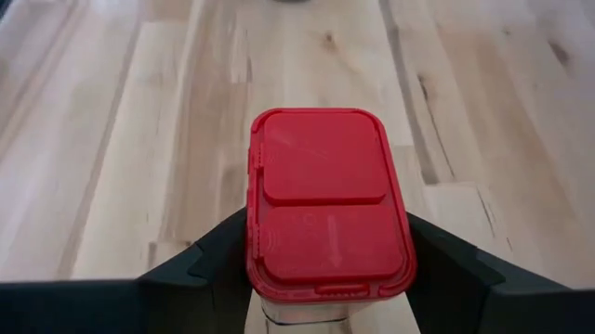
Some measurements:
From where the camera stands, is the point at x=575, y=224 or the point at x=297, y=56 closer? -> the point at x=575, y=224
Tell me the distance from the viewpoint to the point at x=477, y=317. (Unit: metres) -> 0.062 m
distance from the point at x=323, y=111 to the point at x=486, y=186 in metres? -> 0.149 m
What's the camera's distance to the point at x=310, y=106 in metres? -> 0.230 m
